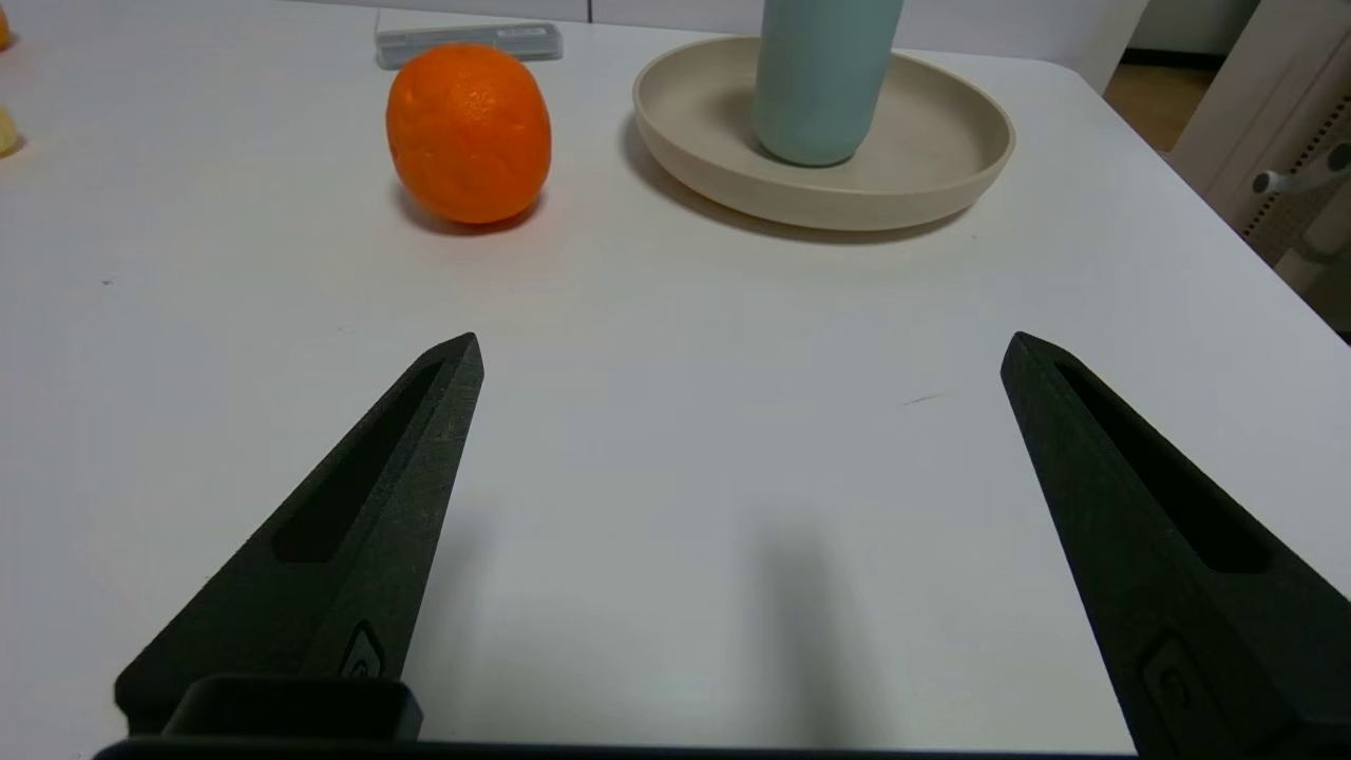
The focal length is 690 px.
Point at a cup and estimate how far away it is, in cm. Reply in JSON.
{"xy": [823, 35], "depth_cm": 33.2}
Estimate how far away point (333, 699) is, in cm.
6.2
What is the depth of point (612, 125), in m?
0.442
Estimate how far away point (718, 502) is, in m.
0.222
